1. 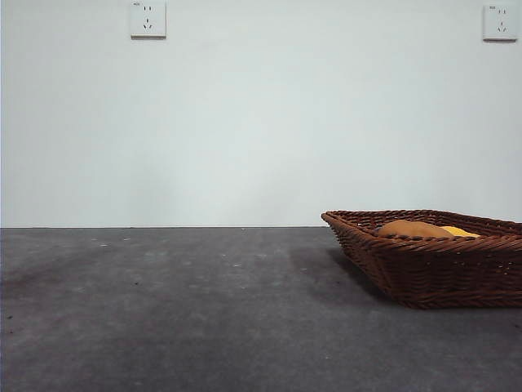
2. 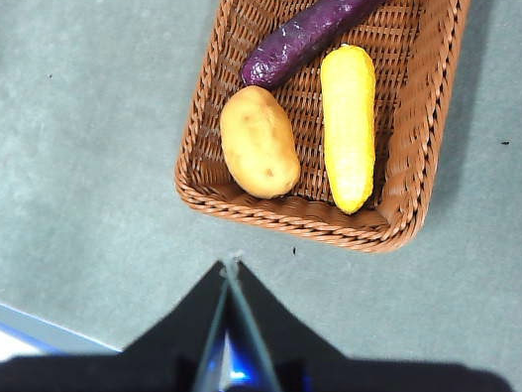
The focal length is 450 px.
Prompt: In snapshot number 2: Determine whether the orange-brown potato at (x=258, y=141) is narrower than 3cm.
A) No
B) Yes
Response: A)

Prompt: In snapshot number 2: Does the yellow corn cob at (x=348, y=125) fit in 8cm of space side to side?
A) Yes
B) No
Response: A)

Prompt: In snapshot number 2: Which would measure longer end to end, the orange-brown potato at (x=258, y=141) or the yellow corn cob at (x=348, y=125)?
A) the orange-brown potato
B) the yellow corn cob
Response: B)

